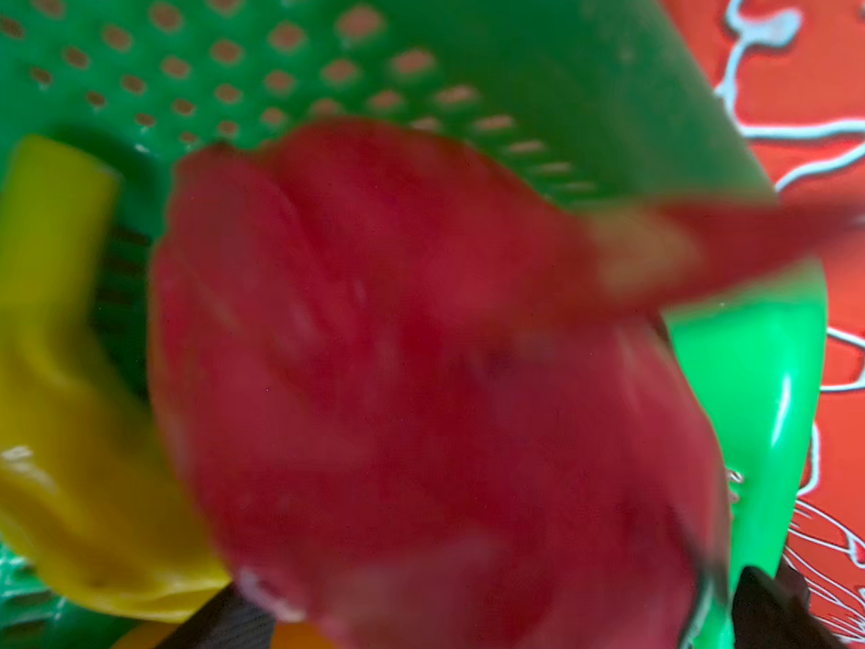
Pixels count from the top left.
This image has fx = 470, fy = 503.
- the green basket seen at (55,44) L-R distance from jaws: 6 cm to the left
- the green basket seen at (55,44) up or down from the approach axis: up
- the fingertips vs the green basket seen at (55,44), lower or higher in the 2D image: lower
